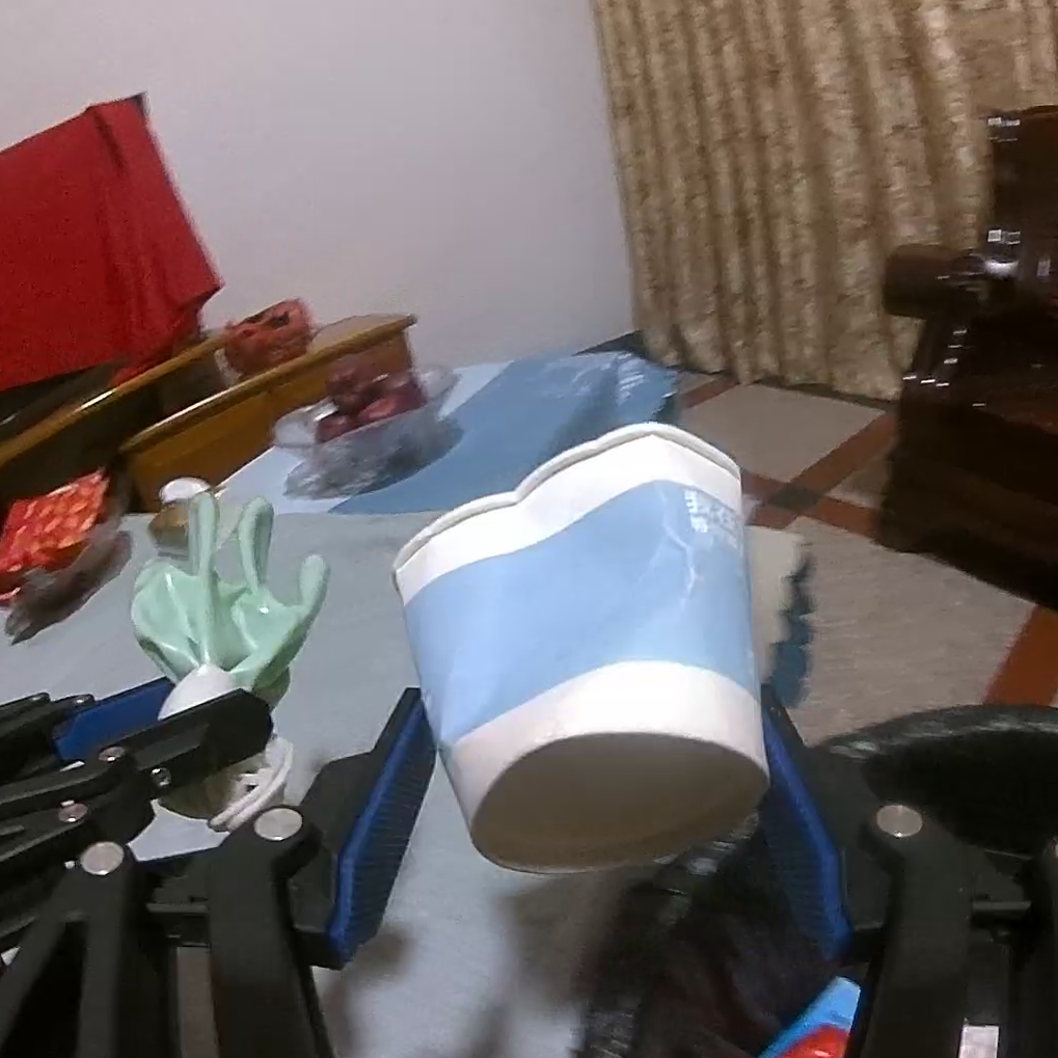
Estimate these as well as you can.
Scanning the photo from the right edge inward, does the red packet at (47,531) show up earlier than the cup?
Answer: no
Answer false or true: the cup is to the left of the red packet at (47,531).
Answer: false
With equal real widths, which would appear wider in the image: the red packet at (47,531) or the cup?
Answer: the cup
